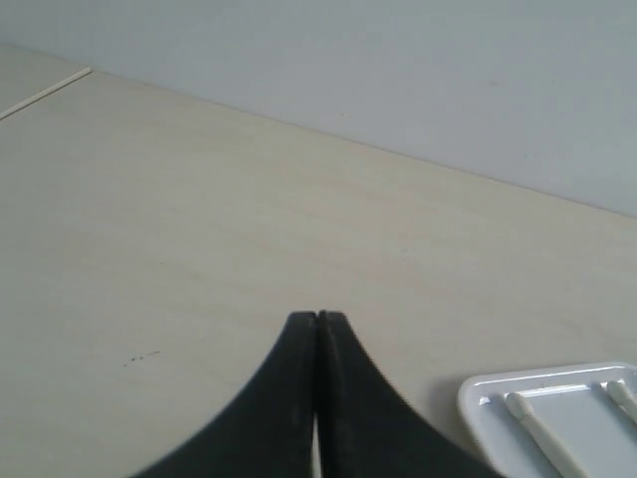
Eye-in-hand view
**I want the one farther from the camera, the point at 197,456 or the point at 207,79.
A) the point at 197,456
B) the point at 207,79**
B)

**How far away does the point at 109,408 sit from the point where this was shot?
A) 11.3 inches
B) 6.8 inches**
A)

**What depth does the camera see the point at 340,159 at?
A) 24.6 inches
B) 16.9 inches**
A)

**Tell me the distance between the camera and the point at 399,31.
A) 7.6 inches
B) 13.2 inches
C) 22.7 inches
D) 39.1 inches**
C)

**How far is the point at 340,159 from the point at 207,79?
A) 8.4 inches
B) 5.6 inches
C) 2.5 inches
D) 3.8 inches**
A)

